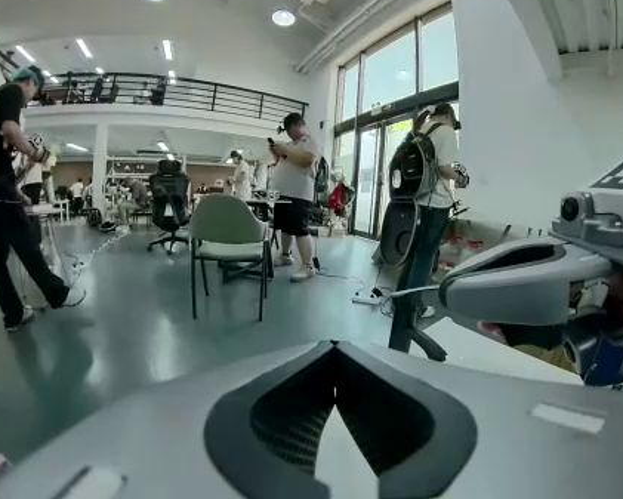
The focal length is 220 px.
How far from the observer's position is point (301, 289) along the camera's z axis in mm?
1971

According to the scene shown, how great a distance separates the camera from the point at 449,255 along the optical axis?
2.18 m

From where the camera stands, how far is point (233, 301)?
1.67 m

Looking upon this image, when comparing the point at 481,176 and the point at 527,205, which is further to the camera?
the point at 481,176

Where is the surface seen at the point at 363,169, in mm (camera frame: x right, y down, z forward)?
(1108, -1735, 4547)

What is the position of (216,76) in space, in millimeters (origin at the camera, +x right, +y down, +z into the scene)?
(-2489, -4289, 4528)

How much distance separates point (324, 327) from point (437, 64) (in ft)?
13.81

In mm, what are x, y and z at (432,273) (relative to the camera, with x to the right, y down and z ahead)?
(1417, 296, 2395)

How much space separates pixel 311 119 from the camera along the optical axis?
5599mm

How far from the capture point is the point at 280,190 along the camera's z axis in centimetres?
203.7

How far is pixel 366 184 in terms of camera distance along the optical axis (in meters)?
4.50

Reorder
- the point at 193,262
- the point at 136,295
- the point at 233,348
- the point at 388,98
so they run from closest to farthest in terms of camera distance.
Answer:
1. the point at 233,348
2. the point at 193,262
3. the point at 136,295
4. the point at 388,98

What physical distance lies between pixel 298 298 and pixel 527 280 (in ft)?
5.79

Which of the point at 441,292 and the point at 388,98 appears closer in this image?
the point at 441,292

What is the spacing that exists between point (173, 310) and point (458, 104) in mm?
4145

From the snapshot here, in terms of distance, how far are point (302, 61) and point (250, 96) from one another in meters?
1.72

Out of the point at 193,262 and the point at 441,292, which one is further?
the point at 193,262

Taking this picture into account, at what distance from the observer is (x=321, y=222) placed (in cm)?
508.1

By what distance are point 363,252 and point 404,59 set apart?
3726mm

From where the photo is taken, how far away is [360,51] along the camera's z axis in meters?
3.95

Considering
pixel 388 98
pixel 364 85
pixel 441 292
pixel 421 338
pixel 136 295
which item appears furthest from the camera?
pixel 364 85

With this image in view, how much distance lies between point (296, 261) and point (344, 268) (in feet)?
1.94

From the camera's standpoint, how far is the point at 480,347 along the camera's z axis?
0.45m
